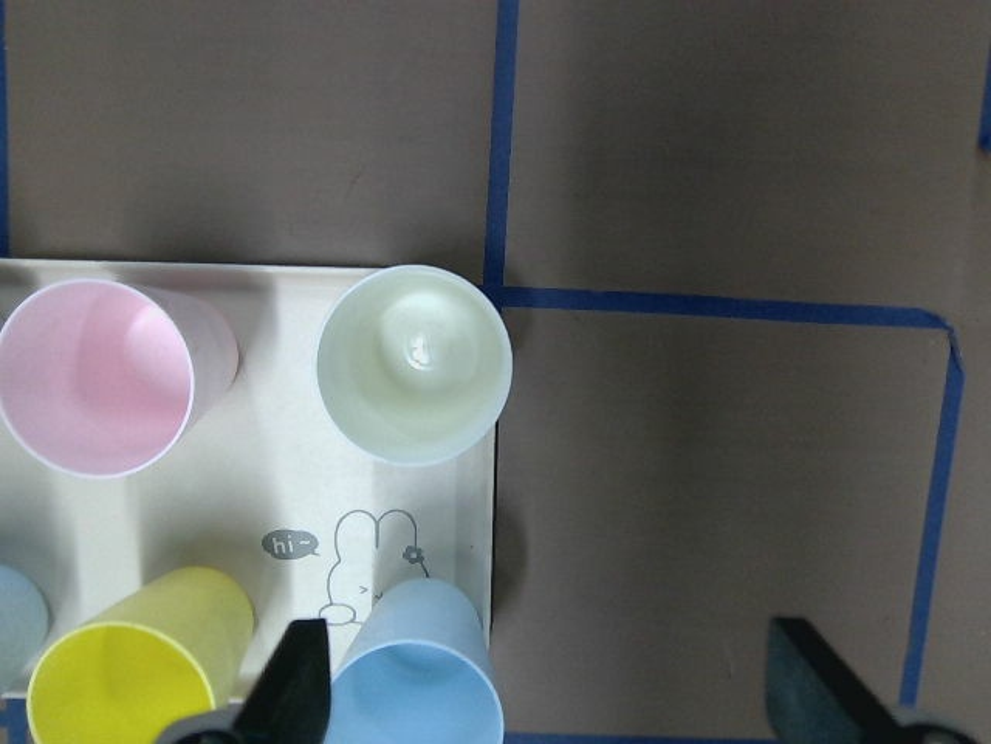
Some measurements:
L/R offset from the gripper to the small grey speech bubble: Left: 12.3 centimetres
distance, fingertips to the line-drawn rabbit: 23.1 centimetres
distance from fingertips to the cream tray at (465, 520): 21.2 centimetres
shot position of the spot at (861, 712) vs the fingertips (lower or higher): Lower
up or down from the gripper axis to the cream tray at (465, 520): Down
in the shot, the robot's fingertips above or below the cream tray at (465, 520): Below
